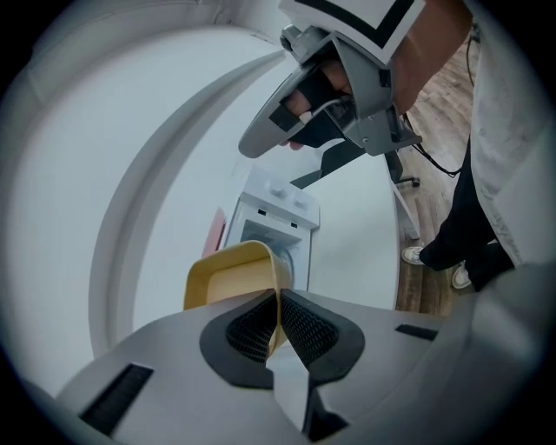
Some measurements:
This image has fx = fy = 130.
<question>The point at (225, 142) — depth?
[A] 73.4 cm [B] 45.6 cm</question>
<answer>A</answer>
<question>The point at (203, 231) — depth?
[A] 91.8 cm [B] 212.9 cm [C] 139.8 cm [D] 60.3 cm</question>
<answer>D</answer>
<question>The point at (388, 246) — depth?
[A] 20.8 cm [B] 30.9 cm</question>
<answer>A</answer>
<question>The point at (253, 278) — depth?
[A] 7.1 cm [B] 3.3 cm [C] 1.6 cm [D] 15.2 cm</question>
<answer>D</answer>
